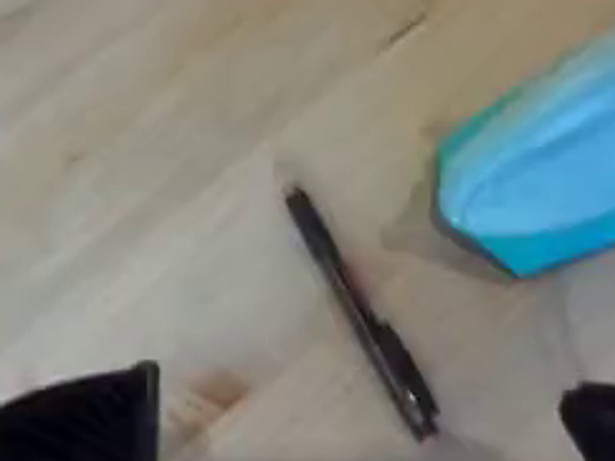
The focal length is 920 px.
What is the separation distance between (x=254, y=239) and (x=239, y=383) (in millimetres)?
70

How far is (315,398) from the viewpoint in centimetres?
42.0

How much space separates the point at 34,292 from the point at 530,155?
0.229 m

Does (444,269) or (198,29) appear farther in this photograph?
(198,29)

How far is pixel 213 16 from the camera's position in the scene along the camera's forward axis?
477 millimetres

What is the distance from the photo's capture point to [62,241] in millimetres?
437

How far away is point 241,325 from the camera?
0.429 meters

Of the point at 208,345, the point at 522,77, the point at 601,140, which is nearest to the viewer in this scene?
the point at 601,140

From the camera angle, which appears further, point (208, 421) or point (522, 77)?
point (522, 77)

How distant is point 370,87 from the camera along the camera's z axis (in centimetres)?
46.9

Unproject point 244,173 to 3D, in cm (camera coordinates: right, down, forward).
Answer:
(-3.1, -2.7, 45.2)

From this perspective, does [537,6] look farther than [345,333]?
Yes

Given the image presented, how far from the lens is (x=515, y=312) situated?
0.438 m

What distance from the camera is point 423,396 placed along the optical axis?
416 millimetres

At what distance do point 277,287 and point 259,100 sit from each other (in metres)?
0.096

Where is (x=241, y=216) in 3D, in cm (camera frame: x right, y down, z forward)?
(-3.2, -0.7, 44.5)

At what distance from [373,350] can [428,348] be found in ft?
0.086

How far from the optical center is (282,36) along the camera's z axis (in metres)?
0.475

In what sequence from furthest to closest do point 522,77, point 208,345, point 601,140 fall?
1. point 522,77
2. point 208,345
3. point 601,140

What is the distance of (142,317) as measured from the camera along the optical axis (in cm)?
42.7

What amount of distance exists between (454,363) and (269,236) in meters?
0.103

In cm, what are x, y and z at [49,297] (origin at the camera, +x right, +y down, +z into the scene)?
(-12.3, 3.2, 42.8)

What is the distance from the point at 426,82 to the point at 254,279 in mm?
129
